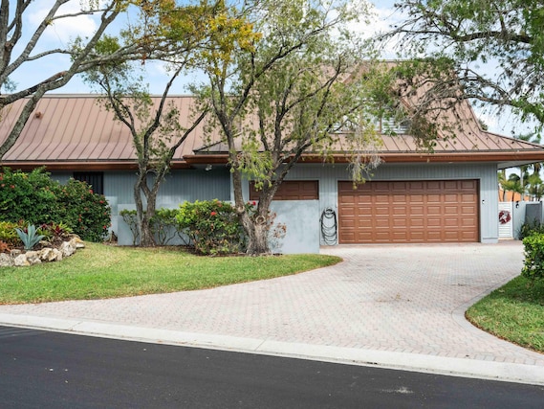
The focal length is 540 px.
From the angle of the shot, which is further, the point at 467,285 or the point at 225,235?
the point at 225,235

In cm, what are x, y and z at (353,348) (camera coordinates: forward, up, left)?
(654, -173, -98)

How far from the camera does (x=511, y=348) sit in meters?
6.46

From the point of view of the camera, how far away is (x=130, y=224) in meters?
17.5

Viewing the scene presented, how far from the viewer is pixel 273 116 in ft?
53.6

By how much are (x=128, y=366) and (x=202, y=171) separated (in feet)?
50.6

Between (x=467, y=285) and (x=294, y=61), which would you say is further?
(x=294, y=61)

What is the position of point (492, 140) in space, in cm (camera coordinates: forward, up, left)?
(1925, 228, -785)

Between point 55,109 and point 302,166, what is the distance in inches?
447

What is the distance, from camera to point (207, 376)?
5526 mm

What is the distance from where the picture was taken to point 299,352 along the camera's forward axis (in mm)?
6421

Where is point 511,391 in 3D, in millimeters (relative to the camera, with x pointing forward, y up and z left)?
(5150, -1774, -2274)

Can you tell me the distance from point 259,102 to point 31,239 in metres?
6.95

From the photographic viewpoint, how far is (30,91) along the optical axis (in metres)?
14.4

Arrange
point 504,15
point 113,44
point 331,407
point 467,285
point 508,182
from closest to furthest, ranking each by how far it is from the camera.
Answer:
point 331,407 < point 504,15 < point 467,285 < point 113,44 < point 508,182

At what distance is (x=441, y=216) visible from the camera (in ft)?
64.8

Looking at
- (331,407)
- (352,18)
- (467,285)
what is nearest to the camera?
(331,407)

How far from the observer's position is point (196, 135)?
21764 mm

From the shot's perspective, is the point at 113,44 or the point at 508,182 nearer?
the point at 113,44

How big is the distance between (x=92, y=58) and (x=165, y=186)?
6.93m

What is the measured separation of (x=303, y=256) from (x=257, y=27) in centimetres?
627

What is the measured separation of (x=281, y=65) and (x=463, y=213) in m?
9.32

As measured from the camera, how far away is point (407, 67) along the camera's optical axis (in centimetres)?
1064
